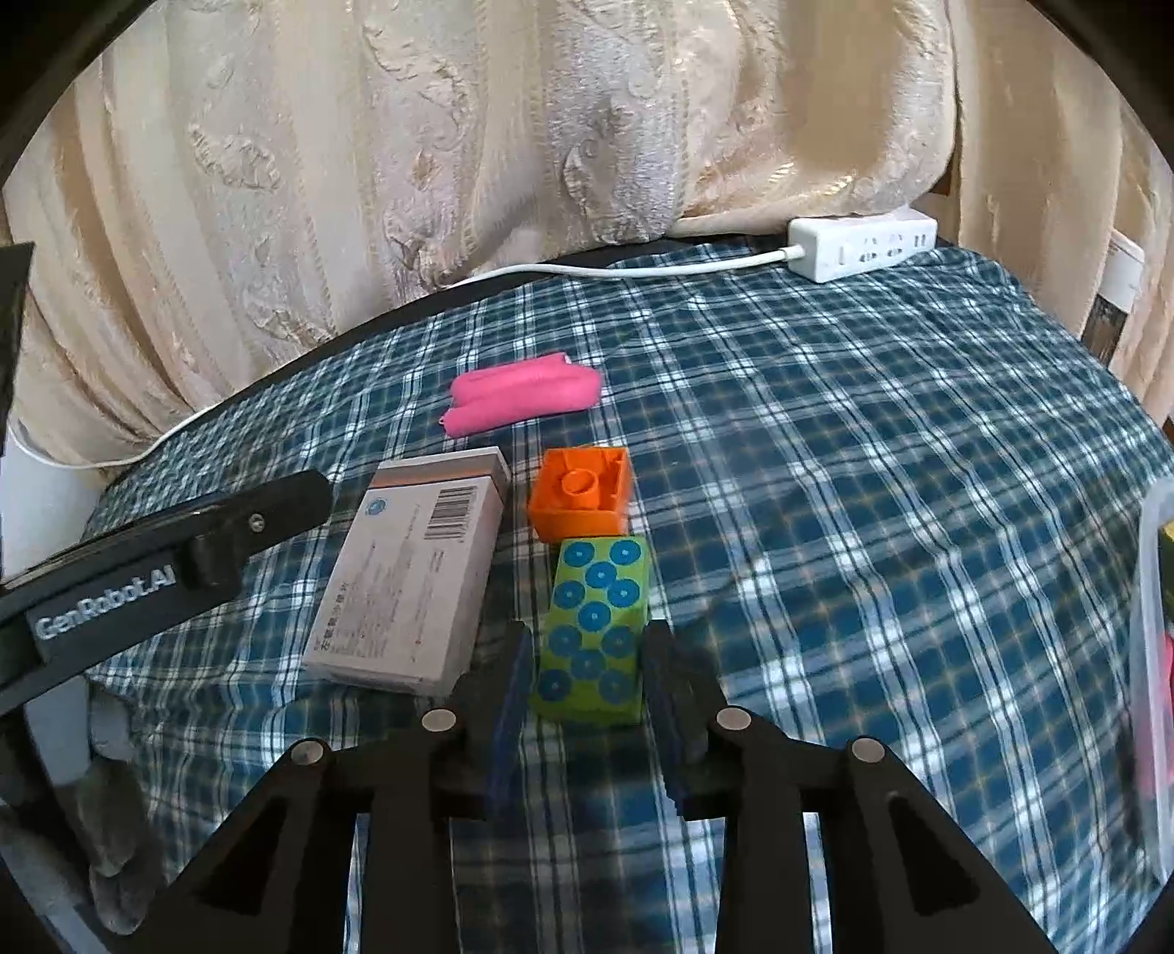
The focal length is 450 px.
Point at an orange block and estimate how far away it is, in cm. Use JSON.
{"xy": [581, 500], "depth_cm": 15.1}
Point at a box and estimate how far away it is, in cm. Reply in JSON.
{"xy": [411, 569], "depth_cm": 15.1}
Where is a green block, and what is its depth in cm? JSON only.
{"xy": [592, 630], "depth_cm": 13.0}
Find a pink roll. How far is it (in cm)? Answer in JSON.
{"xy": [524, 399], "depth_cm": 20.8}
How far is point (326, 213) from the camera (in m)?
0.269
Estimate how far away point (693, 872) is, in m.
0.093
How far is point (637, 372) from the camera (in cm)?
22.9
